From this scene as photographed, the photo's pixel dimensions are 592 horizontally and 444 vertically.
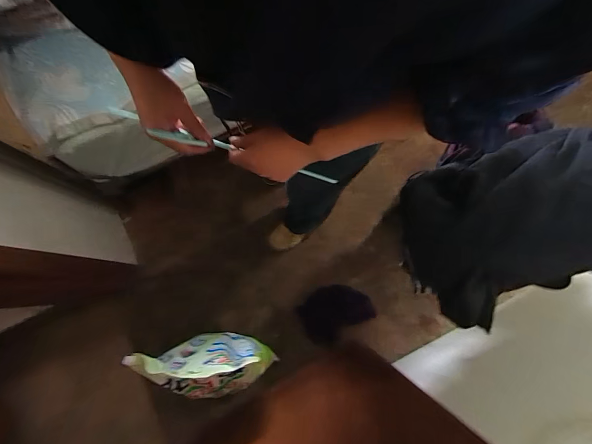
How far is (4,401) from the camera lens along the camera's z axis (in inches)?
51.30

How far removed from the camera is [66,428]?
4.772ft

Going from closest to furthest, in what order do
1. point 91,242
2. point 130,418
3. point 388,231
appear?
point 91,242, point 388,231, point 130,418

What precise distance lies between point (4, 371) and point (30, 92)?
1.296 m

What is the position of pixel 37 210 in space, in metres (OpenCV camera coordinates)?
(-0.734, -0.033, 0.841)

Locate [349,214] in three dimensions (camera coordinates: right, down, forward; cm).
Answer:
(21.3, -3.2, 118.3)

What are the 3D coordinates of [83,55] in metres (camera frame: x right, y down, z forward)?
(-0.535, -0.419, 0.744)

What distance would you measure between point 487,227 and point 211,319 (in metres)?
0.943

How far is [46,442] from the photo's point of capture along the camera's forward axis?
4.556ft

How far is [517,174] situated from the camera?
1.411 feet

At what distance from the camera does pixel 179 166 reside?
3.568 ft

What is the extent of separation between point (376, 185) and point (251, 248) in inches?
22.16

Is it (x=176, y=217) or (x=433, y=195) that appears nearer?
(x=433, y=195)

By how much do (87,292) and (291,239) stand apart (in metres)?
1.222

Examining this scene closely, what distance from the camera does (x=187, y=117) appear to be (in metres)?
0.360

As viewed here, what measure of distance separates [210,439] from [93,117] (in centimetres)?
115.9

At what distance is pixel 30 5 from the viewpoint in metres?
0.697

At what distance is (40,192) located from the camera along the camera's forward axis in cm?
85.6

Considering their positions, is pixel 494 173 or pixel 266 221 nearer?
pixel 494 173

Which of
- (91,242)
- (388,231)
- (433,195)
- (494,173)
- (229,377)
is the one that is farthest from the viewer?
(388,231)

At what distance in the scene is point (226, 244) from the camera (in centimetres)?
115.7

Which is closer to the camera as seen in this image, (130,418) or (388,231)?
(388,231)

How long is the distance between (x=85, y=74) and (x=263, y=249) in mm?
765
